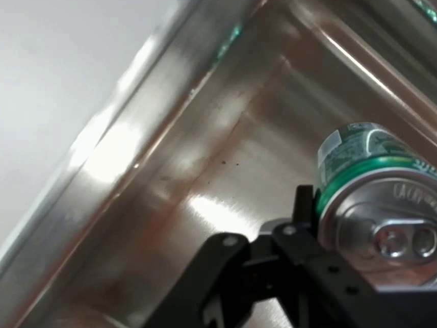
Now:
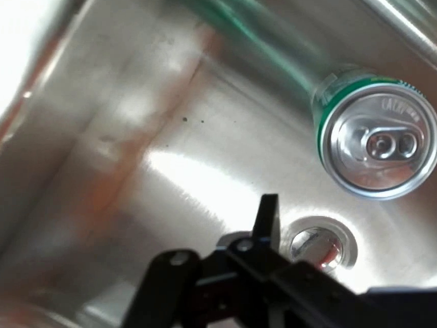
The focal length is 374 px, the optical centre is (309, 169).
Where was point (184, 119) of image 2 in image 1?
[223, 162]
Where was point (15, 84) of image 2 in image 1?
[135, 152]
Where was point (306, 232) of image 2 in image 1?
hidden
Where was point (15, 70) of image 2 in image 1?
[136, 142]
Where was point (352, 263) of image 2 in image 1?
hidden
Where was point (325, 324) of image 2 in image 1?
on the gripper
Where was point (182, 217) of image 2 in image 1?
hidden
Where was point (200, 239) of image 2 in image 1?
hidden
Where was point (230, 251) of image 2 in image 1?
on the gripper
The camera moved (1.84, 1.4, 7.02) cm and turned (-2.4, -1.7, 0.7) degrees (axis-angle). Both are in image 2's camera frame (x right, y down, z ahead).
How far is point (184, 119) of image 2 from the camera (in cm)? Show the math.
In image 1: (223, 162)
Lens distortion: small
With the camera's turn undone = (223, 162) rotated by (2.4, 1.7, -0.7) degrees = (234, 147)
Parallax in x = 234 - 184 = 50 px
Pixels from centre = 234 - 309 = -75 px
Depth = (focal length * move right - pixels from centre * move ahead) / parallax = (374 * 1.84 - (-75) * 7.02) / 50 = (688.16 - (-526.5)) / 50 = 1214.66 / 50 = 24.3 cm
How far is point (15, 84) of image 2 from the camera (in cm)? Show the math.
In image 1: (135, 152)
Lens distortion: small
With the camera's turn undone = (135, 152) rotated by (2.4, 1.7, -0.7) degrees = (148, 139)
Parallax in x = 148 - 15 = 133 px
Pixels from centre = 148 - 309 = -161 px
Depth = (focal length * move right - pixels from centre * move ahead) / parallax = (374 * 1.84 - (-161) * 7.02) / 133 = (688.16 - (-1130.22)) / 133 = 1818.38 / 133 = 13.7 cm
